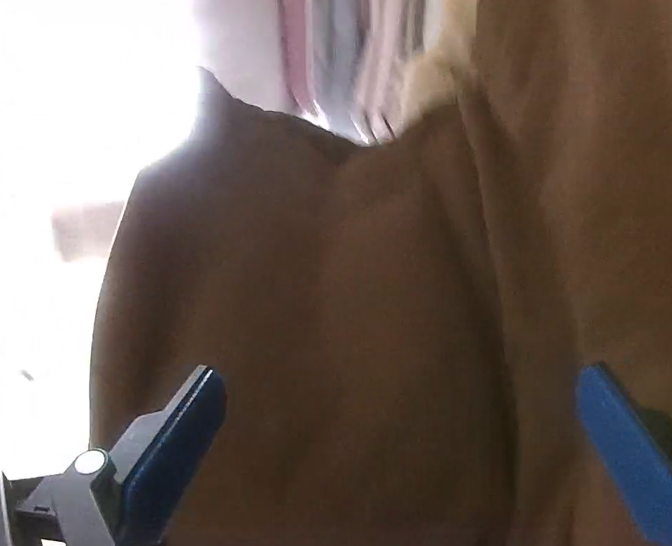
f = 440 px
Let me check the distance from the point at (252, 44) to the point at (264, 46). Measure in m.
0.024 meters.
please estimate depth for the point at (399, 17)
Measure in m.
0.689 meters.
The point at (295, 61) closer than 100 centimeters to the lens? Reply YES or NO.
YES.
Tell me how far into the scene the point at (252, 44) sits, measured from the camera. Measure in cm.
74.3 centimeters.
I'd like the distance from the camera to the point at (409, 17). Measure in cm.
68.9 centimeters.
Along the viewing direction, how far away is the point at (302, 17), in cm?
72.2 centimeters.
